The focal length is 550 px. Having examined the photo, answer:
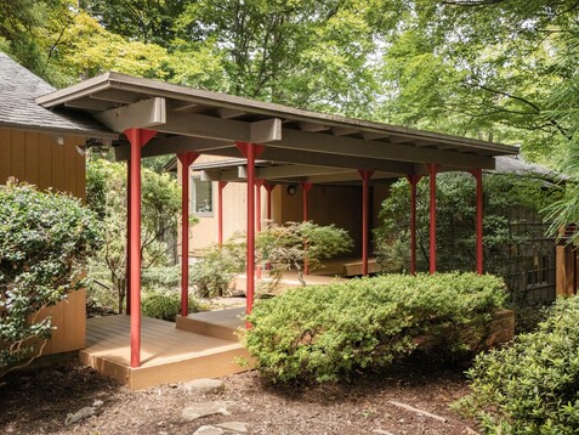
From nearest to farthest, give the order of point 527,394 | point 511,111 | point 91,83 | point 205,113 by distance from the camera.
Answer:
point 527,394 < point 91,83 < point 205,113 < point 511,111

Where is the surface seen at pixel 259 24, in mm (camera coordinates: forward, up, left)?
(18079, 6314, 985)

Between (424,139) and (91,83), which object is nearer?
(91,83)

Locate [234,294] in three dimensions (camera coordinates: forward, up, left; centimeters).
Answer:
(1184, -165, 116)

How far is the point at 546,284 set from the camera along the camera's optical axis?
11791 millimetres

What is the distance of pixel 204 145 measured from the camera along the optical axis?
22.3 ft

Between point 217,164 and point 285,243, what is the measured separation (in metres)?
3.05

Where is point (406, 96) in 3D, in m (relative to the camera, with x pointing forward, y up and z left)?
(10.14, 2.26, -2.18)

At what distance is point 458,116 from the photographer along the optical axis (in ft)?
33.5

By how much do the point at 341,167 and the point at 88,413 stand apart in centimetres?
594

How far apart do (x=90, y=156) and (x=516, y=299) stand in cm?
1120

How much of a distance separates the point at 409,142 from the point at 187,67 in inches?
344

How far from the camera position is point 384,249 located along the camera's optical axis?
37.7 ft

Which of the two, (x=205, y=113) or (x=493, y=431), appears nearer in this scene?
(x=493, y=431)

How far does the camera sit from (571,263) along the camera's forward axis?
11.1 metres

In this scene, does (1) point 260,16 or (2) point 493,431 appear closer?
(2) point 493,431

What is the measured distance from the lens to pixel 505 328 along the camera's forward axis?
8.17 metres

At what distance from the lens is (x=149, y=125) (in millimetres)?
5230

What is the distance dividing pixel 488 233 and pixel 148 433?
8048 mm

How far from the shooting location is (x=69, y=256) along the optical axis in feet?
16.5

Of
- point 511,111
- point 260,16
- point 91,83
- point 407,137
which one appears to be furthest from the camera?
point 260,16

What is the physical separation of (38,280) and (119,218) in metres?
4.51

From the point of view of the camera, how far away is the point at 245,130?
6.28 metres
